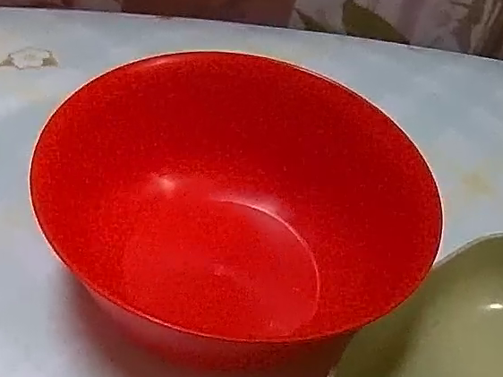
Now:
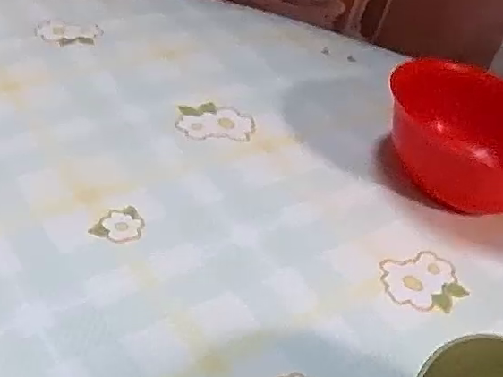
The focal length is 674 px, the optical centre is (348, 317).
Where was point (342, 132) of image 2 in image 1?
[7, 239]
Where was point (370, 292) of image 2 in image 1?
out of view
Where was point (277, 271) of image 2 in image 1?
out of view
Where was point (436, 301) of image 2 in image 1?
out of view
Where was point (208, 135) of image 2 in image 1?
out of view
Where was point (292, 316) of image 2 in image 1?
out of view
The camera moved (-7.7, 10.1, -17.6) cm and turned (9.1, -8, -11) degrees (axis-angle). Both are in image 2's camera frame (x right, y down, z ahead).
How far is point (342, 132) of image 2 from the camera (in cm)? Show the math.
Match in image 1: (7, 239)
Lens distortion: too large to triangulate
Depth by eye ≈ 39.7 cm
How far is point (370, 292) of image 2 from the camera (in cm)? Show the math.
Match in image 1: out of view, so can't triangulate
Depth by eye ≈ 31.2 cm
